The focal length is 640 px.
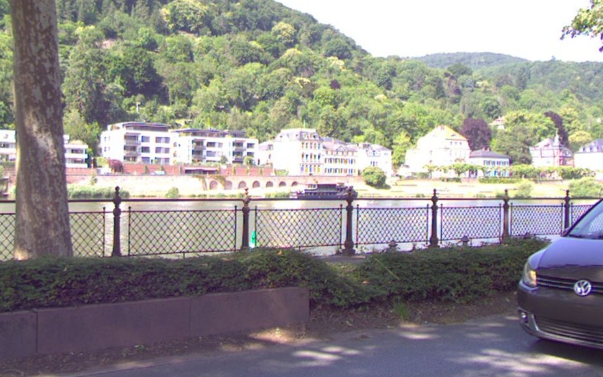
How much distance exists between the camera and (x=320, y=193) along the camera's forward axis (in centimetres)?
1272

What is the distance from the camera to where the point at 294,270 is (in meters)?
7.04

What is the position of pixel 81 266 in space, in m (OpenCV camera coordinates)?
(-1.98, 0.67, 5.54)

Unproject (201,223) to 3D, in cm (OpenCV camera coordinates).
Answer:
(-177, 60, 1106)

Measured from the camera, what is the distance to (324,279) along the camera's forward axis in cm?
730

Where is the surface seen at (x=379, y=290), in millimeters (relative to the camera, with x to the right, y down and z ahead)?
(884, 1164, 7851)

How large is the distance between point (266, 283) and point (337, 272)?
92cm

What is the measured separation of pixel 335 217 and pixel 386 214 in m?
1.52

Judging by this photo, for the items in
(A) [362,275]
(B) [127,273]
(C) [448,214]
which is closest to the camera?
(B) [127,273]

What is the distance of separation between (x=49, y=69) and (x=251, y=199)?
5.13 meters

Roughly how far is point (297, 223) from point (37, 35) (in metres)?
6.52

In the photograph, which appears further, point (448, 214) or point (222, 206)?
point (448, 214)

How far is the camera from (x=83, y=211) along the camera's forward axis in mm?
9608

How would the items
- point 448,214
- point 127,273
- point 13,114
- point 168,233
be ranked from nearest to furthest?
1. point 127,273
2. point 13,114
3. point 168,233
4. point 448,214

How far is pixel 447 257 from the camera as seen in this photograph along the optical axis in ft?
27.7

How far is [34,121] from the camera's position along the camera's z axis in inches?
275

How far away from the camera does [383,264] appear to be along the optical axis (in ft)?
26.6

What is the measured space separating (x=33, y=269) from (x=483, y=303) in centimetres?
578

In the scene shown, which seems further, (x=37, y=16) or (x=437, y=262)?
(x=437, y=262)

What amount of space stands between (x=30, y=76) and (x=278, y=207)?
5.92 metres

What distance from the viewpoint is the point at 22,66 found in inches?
271

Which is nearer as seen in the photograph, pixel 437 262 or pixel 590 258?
pixel 590 258

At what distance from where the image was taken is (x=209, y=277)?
6398mm
